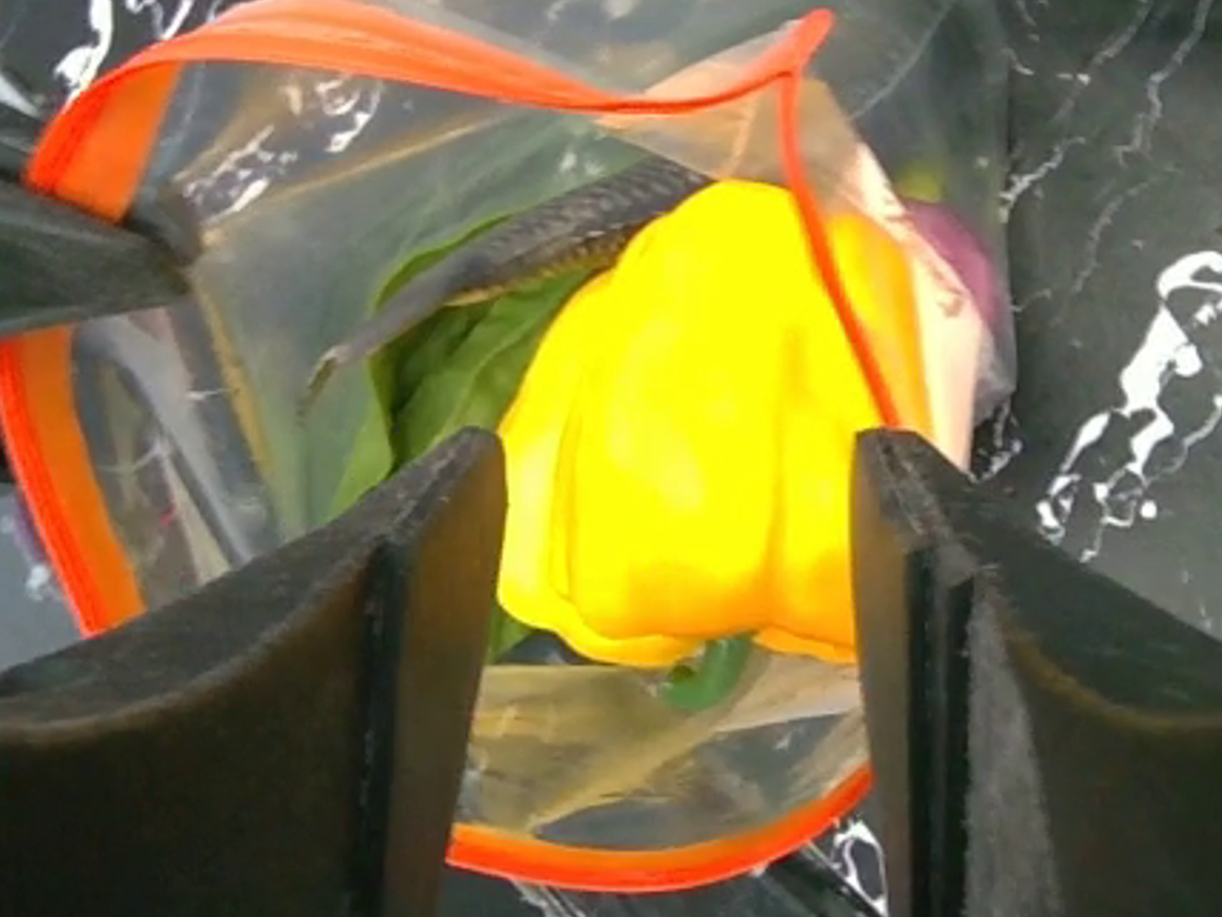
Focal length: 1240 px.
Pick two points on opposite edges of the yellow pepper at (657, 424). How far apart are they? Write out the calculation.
True size ≈ 6.6 cm
Opposite edges: (503, 424), (875, 424)
Apparent size = 875 − 503 = 372 px
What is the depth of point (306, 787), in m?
0.077
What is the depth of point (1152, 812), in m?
0.051
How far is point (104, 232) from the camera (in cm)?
16.6
